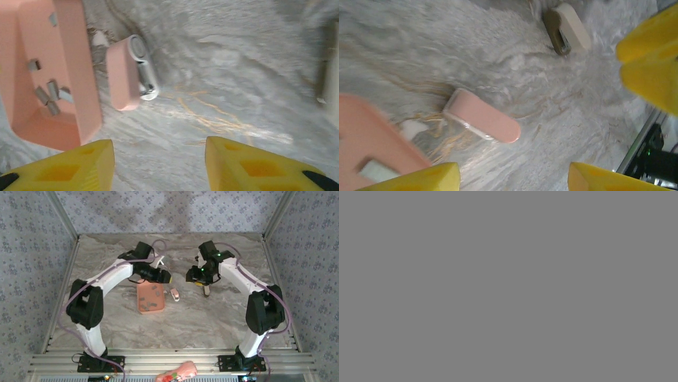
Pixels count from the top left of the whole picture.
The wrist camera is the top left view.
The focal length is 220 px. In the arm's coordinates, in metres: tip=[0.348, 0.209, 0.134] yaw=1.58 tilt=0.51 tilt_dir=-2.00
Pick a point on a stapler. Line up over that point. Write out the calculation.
Stapler: at (123, 72)
Going straight down, the gripper lands at: (219, 75)
Offset right in the image: about -0.072 m
Offset up in the image: about 0.006 m
Image right, in the arm's axes = (cos(yaw), sin(yaw)) = (cos(1.58), sin(1.58)) = (-0.009, 1.000)
Image up, in the arm's axes = (-sin(yaw), cos(yaw)) = (-1.000, -0.009)
Move = offset right * image right + offset up * image up = -0.072 * (-0.009, 1.000) + 0.006 * (-1.000, -0.009) = (-0.005, -0.072) m
New position = tip + move = (0.348, 0.209) + (-0.005, -0.072) = (0.343, 0.137) m
Distance to move = sqrt((-0.005)^2 + (-0.072)^2) = 0.072 m
Lined up already (within 0.02 m)? 0.072 >= 0.02, so no
